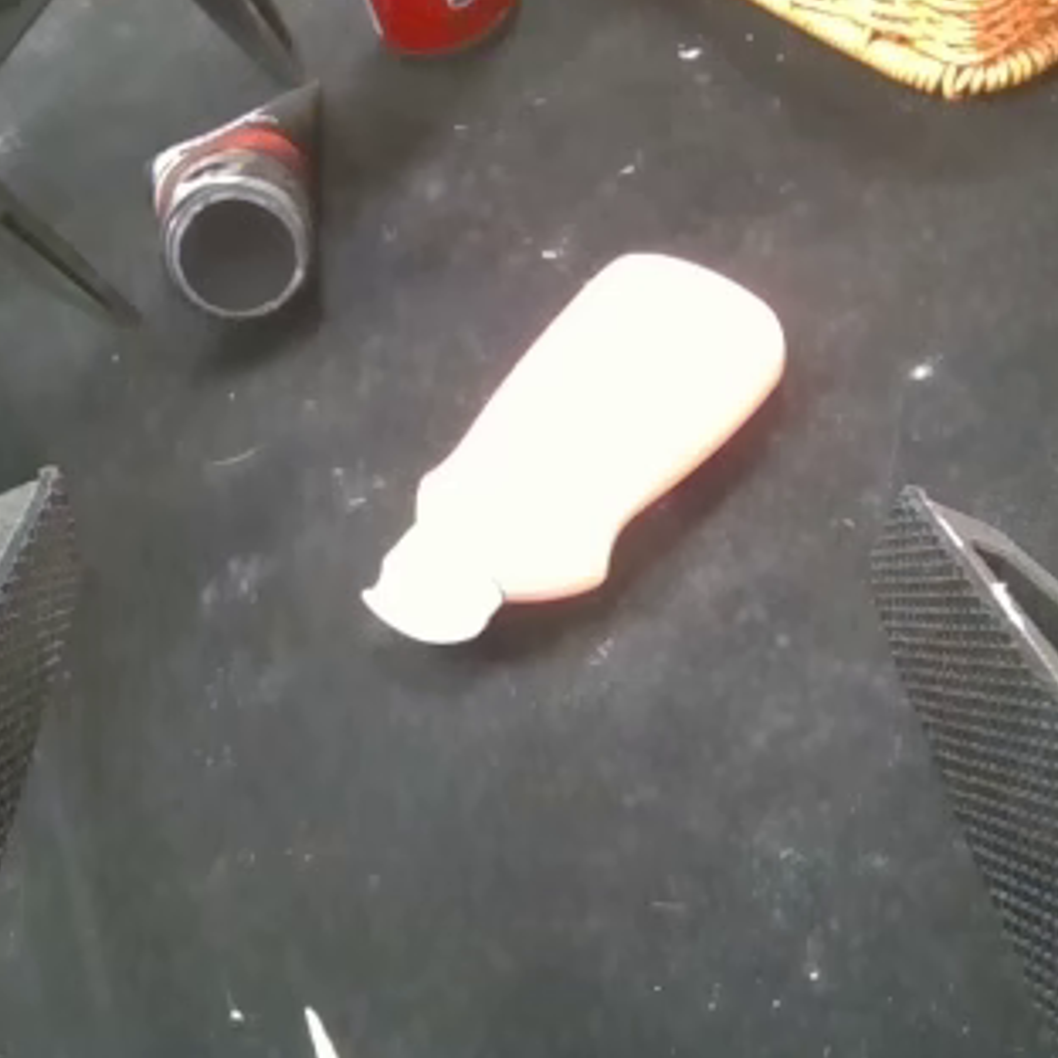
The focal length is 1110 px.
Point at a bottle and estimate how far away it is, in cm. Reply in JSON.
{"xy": [652, 364], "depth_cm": 27.0}
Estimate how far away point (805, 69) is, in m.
0.341
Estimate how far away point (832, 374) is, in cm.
27.8
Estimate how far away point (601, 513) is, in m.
0.257
